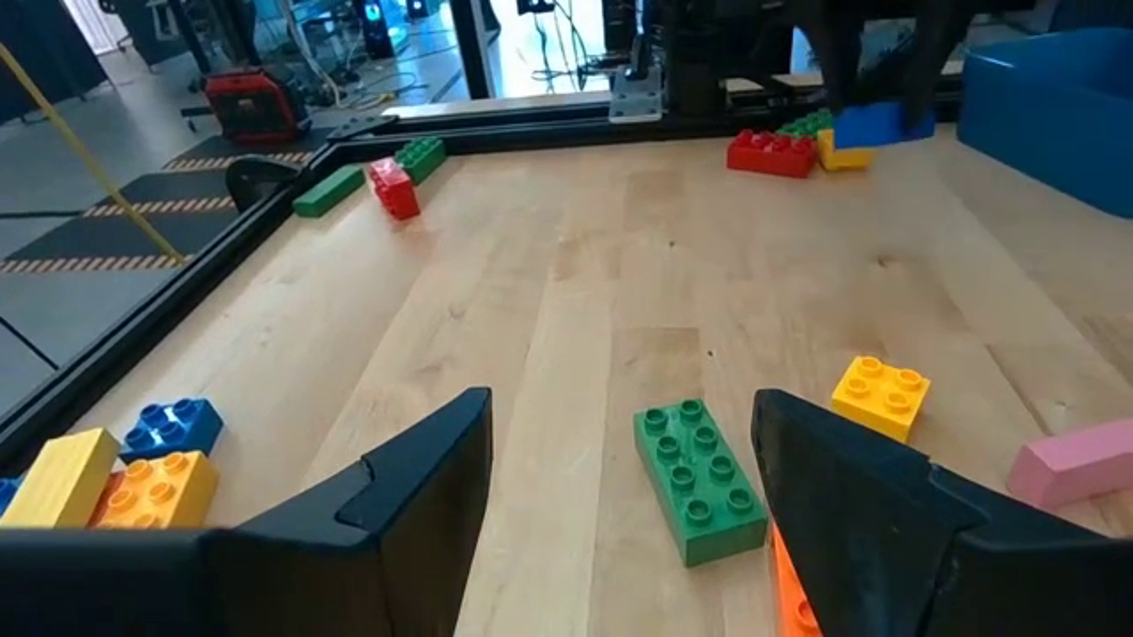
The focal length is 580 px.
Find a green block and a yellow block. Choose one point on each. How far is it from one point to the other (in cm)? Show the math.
Green block: at (696, 478), depth ≈ 22.3 cm
Yellow block: at (880, 393), depth ≈ 24.5 cm
Difference across the image ≈ 9.0 cm
Depth difference = 24.5 - 22.3 = 2.2 cm
Distance = sqrt(difference across the image^2 + depth difference^2) = sqrt(9.0^2 + 2.2^2) = 9.3 cm
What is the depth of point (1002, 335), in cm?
29.0
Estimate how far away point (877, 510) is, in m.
0.069
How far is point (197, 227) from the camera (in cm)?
258.1
